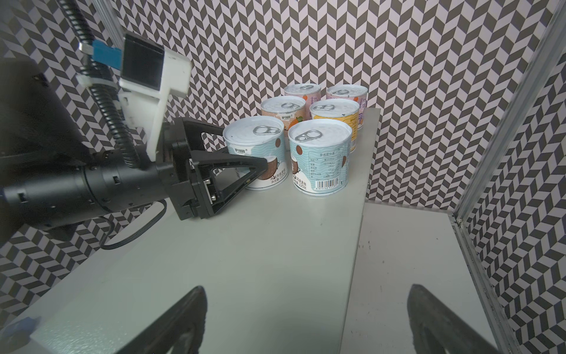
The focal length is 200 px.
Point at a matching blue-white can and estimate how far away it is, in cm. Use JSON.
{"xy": [320, 153], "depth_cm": 20.9}
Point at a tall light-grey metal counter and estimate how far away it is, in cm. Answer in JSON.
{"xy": [245, 260], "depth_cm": 17.8}
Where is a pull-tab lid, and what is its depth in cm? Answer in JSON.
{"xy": [253, 135], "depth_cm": 24.1}
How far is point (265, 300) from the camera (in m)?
0.15
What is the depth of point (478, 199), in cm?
61.8
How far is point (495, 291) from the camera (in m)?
0.51
